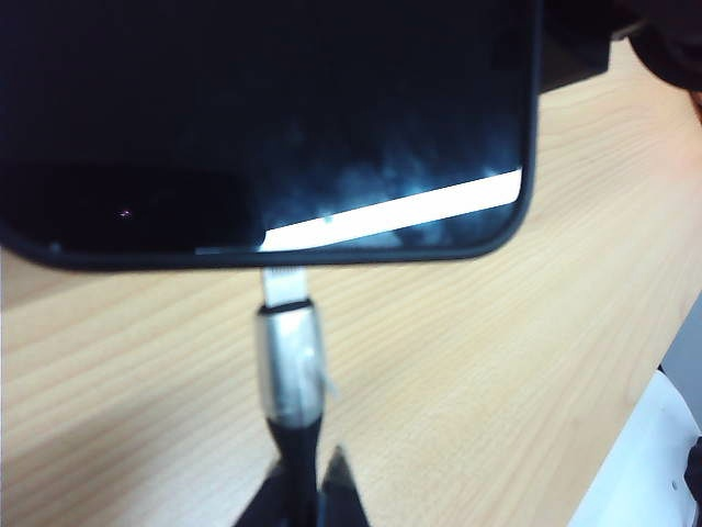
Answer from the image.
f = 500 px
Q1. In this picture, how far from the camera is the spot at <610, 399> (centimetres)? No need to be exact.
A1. The spot at <610, 399> sits about 30 centimetres away.

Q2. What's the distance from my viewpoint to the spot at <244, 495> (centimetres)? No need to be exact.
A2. Roughly 15 centimetres from the viewpoint.

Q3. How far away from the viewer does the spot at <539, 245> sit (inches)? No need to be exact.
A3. 12 inches or so.

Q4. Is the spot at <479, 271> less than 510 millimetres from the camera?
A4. yes

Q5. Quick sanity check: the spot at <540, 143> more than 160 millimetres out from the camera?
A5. yes

